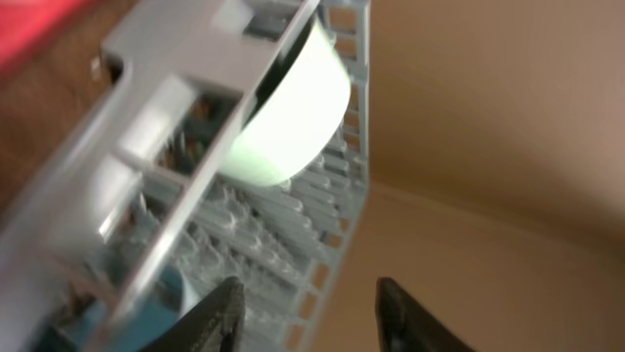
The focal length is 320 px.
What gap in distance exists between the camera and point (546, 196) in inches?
23.69

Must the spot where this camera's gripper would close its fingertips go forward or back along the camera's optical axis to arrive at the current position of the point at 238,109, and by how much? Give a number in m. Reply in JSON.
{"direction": "forward", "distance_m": 0.057}

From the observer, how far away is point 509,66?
1.337ft

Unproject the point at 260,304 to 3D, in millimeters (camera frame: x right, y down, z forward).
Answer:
(-82, 216, 528)

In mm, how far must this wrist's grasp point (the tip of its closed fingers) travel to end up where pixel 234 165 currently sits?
98

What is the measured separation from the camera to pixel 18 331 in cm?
12.6

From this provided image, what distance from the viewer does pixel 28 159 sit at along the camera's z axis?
6.49 inches

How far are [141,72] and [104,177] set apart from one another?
0.061 m

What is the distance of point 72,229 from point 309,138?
0.396 ft

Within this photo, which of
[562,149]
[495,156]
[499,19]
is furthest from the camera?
[495,156]

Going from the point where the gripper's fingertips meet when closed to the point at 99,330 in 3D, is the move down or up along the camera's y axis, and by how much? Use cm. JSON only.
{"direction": "down", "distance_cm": 2.3}

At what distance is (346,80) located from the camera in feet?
0.677

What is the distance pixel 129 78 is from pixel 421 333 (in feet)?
0.591

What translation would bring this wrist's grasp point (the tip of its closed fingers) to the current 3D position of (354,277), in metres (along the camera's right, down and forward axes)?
(0.104, 0.199, 0.629)

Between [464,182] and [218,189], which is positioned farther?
[464,182]

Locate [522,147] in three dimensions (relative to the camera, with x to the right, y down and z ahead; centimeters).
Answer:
(35.4, -4.6, 52.1)

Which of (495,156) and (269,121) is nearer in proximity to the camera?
(269,121)

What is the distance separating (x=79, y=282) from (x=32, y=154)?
0.084 m

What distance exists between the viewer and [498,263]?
2.273 feet

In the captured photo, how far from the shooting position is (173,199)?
142 mm

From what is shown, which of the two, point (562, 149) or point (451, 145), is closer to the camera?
point (562, 149)

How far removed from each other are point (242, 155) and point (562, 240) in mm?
811

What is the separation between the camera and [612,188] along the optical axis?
52.0cm

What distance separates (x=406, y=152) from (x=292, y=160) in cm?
52.5

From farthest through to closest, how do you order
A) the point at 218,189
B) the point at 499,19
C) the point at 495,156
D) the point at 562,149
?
the point at 495,156, the point at 562,149, the point at 499,19, the point at 218,189

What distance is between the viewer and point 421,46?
43.6 centimetres

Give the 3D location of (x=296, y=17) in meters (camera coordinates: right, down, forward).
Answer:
(-0.007, -0.087, 0.174)
